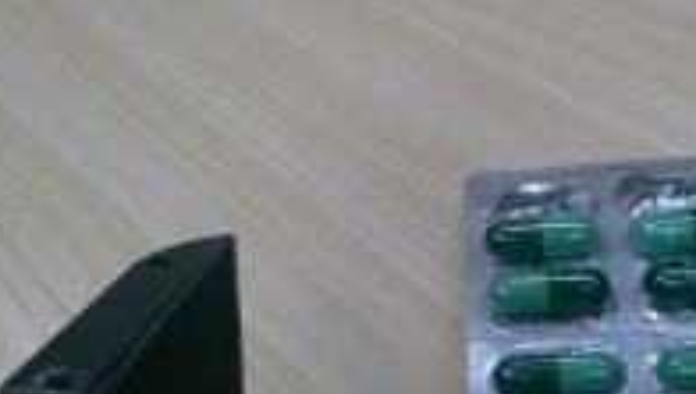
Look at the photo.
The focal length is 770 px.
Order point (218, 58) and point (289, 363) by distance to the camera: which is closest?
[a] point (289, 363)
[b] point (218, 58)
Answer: a
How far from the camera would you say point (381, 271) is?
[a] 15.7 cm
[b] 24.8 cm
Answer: a
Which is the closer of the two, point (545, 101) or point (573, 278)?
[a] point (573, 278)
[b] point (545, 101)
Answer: a
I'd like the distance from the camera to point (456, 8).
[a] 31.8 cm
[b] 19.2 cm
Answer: b
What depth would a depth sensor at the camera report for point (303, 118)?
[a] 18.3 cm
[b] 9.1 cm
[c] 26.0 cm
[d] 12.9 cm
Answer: a
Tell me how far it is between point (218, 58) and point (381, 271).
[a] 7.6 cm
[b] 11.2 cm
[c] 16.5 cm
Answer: a
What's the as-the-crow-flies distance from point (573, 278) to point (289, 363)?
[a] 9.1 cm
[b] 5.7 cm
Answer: b
